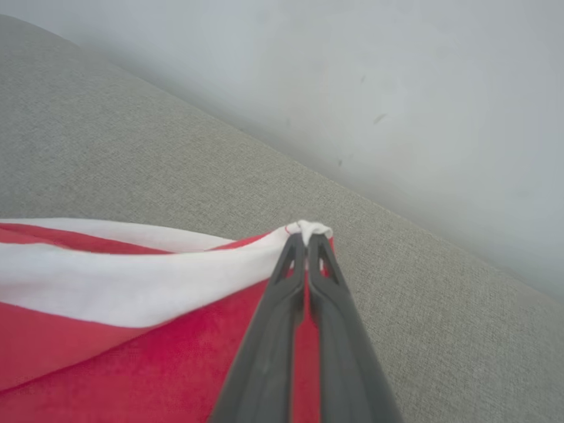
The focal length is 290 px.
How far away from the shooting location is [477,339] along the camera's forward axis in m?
0.18

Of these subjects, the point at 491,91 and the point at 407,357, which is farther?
the point at 491,91

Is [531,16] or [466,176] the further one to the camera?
[466,176]

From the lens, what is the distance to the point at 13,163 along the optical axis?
0.824 ft

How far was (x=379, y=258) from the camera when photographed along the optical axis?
214 mm

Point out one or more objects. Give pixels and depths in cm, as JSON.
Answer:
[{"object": "pale wall", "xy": [469, 88], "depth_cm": 26.1}]

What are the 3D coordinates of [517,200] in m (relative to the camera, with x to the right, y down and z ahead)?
(0.264, -0.014, 0.290)

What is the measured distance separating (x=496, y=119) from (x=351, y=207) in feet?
0.57

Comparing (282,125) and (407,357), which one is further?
(282,125)

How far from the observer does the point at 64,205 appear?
224 mm

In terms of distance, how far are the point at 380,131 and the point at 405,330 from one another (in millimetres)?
246

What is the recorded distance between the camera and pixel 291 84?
37.9cm

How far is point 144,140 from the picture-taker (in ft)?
0.91

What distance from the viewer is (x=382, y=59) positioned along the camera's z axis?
0.29 meters

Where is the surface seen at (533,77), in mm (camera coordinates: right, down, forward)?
(216, -117, 225)

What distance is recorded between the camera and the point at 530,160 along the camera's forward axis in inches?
10.25

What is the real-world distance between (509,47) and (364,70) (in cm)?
13.5

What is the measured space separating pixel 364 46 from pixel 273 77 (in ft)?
0.43
